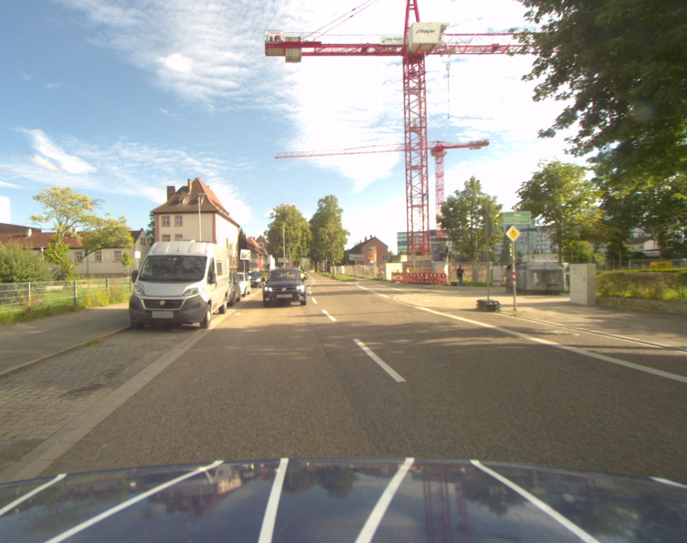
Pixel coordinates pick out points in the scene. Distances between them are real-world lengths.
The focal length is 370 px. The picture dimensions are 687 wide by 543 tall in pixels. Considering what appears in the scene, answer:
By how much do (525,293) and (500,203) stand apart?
1604cm

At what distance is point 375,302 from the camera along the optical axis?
17.4m

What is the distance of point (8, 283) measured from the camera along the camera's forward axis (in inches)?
423

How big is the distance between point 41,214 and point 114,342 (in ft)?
31.0

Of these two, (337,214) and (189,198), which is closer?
(189,198)

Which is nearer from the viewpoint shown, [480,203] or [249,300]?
[249,300]

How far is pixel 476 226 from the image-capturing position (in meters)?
35.9

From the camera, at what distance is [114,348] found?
742cm

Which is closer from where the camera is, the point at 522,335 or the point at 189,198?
the point at 522,335

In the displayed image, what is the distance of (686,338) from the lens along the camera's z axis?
930 cm

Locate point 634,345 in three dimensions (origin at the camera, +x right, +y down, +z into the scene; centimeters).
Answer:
(559, 146, 836)

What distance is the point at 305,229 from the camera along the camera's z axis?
73364 millimetres

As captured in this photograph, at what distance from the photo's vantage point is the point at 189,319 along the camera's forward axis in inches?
341

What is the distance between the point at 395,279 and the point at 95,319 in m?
30.4

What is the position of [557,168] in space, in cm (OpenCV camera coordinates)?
(1222, -608, 2427)

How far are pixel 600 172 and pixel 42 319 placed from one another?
17109 millimetres

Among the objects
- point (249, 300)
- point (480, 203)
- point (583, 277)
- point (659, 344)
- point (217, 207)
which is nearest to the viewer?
point (659, 344)

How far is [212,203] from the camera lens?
6282 centimetres

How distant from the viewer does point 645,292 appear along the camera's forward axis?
13.3 metres

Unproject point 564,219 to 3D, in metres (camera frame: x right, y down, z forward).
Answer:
(12.39, -2.99, 23.85)

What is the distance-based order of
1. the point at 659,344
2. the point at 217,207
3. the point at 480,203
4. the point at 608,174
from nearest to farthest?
the point at 659,344 → the point at 608,174 → the point at 480,203 → the point at 217,207

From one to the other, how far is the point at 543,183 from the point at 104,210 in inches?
964

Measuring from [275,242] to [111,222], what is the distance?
54.0 metres
